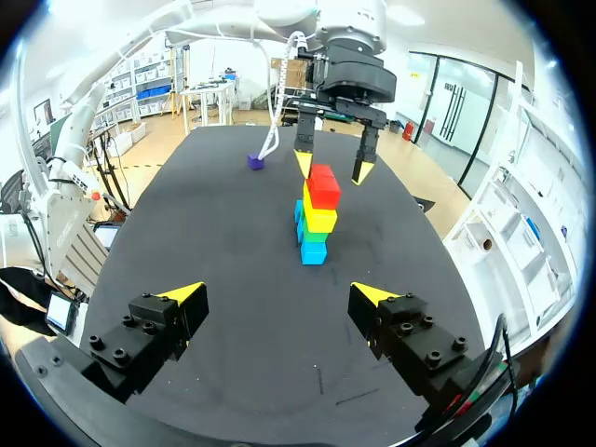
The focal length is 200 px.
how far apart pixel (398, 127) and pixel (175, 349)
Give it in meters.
Around 5.128 meters.
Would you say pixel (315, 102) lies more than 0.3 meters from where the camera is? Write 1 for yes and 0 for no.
0
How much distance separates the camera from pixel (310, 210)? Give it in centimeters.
The camera is 24.9 centimeters from pixel (310, 210).
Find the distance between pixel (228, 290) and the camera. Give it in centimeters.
It's 24.1 centimeters away.
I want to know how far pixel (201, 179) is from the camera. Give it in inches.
About 16.2 inches from the camera.
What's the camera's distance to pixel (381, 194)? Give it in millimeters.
Looks like 447 millimeters.
